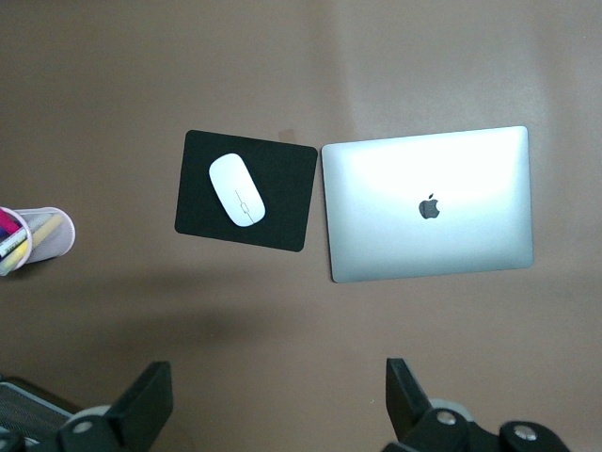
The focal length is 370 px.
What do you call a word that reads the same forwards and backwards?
A palindrome

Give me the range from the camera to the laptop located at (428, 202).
Around 54.4 cm.

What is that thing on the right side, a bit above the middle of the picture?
It is a closed silver laptop with an apple logo on its lid.

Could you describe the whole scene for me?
A closed silver laptop lies on a plain brown surface, with a white mouse on a dark mouse pad to its left. A light-colored mesh holder with pens or markers sits at the left edge. Black gripper parts reach in along the bottom of the view.

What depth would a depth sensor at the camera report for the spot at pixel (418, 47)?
Around 53.2 cm.

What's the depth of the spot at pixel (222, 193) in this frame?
Around 53.9 cm.

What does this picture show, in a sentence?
It shows a top-down view of a brown surface with a closed laptop, a mouse on a dark pad, and a holder of pens or markers, with black gripper parts at the bottom.

